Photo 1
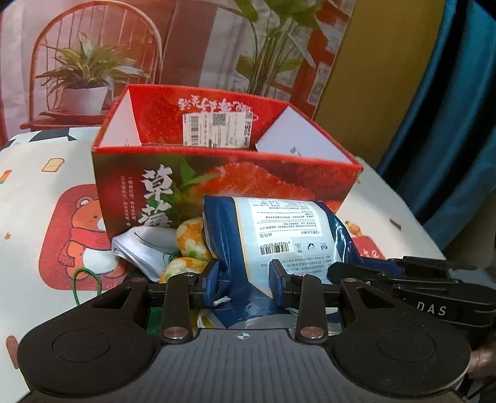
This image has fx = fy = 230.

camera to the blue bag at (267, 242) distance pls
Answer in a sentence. The depth of the blue bag at (267, 242) is 17.9 cm.
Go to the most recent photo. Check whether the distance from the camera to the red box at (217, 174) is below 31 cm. yes
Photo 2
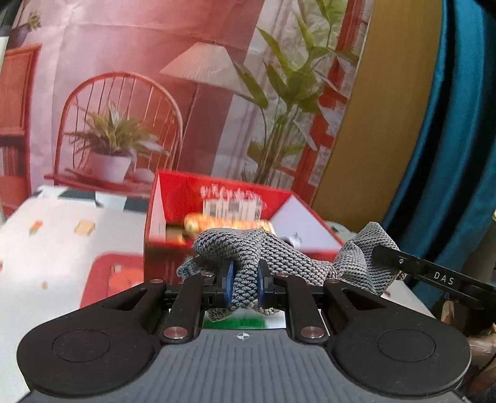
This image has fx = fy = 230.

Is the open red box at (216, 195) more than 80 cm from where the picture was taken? no
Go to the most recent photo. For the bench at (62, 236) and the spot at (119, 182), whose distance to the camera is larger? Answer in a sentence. Of the bench at (62, 236) and the spot at (119, 182), the more remote from the camera is the spot at (119, 182).
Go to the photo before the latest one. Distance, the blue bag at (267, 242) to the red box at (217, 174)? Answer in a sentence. In the real scene, the blue bag at (267, 242) and the red box at (217, 174) are separated by 8.0 cm, point to point.
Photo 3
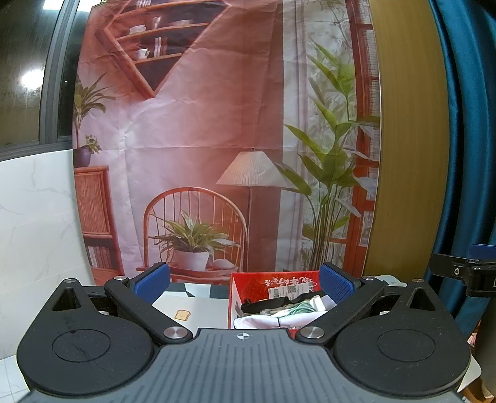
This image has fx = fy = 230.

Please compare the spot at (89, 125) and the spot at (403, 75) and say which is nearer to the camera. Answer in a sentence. Of the two, the spot at (89, 125) and the spot at (403, 75), the one nearest the camera is the spot at (403, 75).
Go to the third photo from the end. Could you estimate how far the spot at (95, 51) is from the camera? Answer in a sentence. From the lens, the spot at (95, 51) is about 40.4 cm away.
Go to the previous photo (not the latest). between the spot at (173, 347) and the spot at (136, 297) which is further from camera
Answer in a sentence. Between the spot at (173, 347) and the spot at (136, 297), the more distant from the lens is the spot at (136, 297).
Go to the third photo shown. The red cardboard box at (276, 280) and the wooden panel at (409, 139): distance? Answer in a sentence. Going straight from the red cardboard box at (276, 280) to the wooden panel at (409, 139) covers 70.7 cm.
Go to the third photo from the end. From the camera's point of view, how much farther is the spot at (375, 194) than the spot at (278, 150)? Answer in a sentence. Behind the spot at (278, 150), at a greater camera distance, sits the spot at (375, 194), by 10.4 cm.
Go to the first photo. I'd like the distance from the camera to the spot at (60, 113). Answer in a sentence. In camera coordinates, the spot at (60, 113) has a depth of 47.7 cm.
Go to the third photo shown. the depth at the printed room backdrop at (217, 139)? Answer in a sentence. The z-distance from the camera to the printed room backdrop at (217, 139) is 77.0 cm.
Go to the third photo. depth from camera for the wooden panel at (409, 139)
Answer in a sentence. The distance from the camera to the wooden panel at (409, 139) comes out to 68.1 cm.
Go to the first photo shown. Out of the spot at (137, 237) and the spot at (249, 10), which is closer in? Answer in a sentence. In the comparison between the spot at (137, 237) and the spot at (249, 10), the closer to the camera is the spot at (137, 237).
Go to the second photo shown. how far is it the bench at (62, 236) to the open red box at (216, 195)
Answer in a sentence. A straight line from the bench at (62, 236) to the open red box at (216, 195) would be 33.4 cm long.
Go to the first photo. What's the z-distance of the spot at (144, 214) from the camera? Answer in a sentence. The spot at (144, 214) lies at roughly 22.0 cm from the camera.
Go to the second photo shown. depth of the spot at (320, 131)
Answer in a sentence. The range from the camera to the spot at (320, 131) is 73.9 cm.
